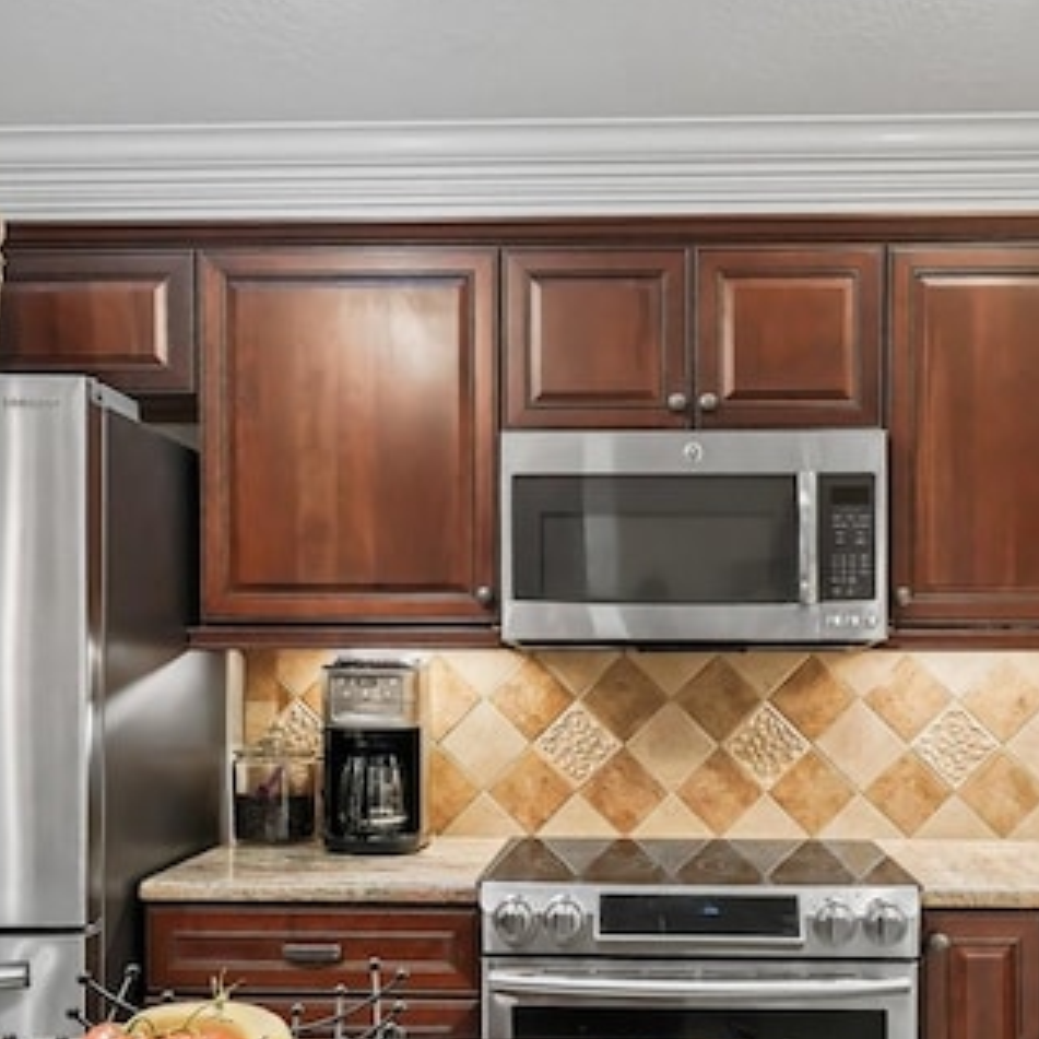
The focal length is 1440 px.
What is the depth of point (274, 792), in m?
3.414
